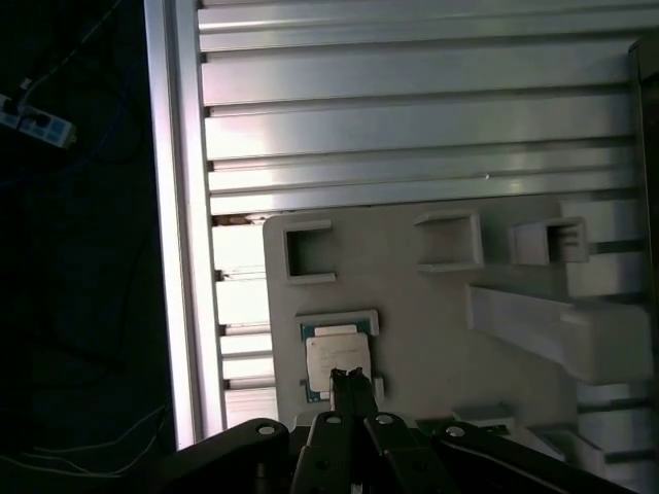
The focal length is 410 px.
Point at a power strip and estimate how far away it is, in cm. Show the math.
Location: (58, 133)
Edges: (30, 136), (40, 110)
Size in the image = sqrt((40 - 30)^2 + (136 - 110)^2) = 28 px
Actual size: about 7.6 cm
Distance = focal length * actual size / size in the image = 410 * 7.6 / 28 = 111.3 cm
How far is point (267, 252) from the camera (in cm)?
29.2
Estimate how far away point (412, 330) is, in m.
0.293
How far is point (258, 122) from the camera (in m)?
0.296
